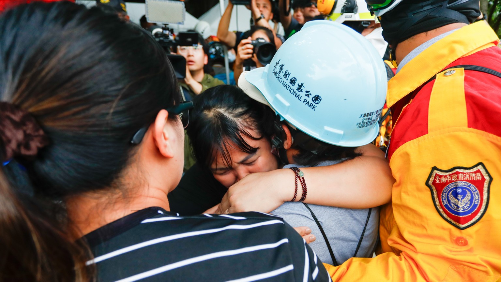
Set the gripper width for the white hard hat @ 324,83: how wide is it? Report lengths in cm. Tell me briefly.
Approximately 22.3 cm.

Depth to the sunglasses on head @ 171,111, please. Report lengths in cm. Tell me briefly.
58.9 cm, roughly.

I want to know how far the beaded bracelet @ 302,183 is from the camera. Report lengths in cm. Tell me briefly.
The camera is 73.8 cm from the beaded bracelet @ 302,183.

